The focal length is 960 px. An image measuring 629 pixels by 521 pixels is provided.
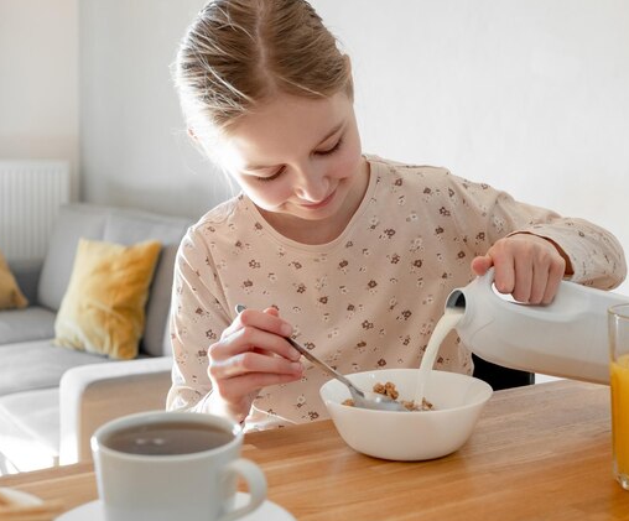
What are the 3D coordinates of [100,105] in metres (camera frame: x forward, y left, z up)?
(4.86, 1.08, 0.79)

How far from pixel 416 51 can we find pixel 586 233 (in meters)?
1.47

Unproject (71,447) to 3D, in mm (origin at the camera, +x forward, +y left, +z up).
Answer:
(2548, 643, -494)

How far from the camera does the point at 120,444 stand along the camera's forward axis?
67 cm

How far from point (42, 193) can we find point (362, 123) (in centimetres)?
256

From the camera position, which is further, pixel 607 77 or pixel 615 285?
pixel 607 77

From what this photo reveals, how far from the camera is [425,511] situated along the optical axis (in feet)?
2.58

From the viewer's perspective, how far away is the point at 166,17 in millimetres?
4096

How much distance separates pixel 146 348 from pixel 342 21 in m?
1.35

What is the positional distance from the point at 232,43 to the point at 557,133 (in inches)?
45.0

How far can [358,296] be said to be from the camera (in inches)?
56.4

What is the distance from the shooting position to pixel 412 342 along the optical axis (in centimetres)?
144

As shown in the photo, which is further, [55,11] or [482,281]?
[55,11]

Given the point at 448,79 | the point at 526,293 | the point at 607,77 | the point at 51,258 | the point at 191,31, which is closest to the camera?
the point at 526,293

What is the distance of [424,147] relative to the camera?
2595 mm

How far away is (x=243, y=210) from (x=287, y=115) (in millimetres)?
288

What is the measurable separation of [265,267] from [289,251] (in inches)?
1.7

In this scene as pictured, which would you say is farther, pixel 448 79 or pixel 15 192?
pixel 15 192

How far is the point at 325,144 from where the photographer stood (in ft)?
3.96

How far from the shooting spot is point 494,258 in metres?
1.02

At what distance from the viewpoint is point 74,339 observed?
11.3 feet

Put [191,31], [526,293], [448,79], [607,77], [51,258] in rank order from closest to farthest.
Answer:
1. [526,293]
2. [191,31]
3. [607,77]
4. [448,79]
5. [51,258]

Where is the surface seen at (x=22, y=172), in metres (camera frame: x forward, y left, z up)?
(4.83, 1.47, 0.44)
